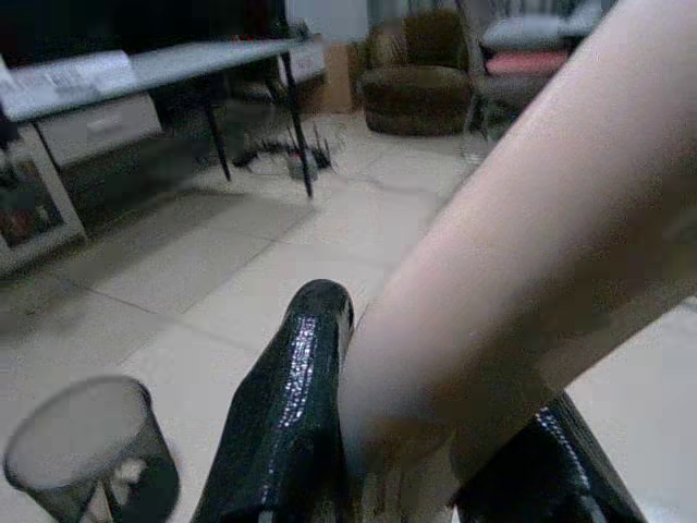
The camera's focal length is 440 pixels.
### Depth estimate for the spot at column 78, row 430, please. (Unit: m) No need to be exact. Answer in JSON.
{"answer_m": 0.86}

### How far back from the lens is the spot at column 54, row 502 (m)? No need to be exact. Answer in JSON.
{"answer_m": 0.72}

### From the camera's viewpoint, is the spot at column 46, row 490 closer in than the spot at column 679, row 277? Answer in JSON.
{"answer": false}

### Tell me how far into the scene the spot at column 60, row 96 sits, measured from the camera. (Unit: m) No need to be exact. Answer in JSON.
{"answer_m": 1.17}

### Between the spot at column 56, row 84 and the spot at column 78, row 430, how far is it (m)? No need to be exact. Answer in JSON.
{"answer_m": 0.98}

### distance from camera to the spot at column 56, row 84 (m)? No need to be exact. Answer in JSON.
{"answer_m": 1.27}

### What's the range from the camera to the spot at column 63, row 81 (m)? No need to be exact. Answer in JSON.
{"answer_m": 1.28}

